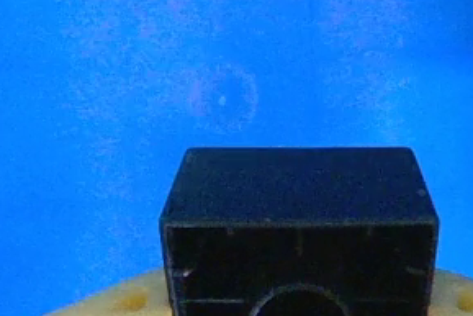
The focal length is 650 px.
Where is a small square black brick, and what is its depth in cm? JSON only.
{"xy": [298, 251], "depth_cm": 7.6}
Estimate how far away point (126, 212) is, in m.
0.154
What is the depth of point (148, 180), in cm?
15.4
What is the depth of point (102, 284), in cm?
15.4
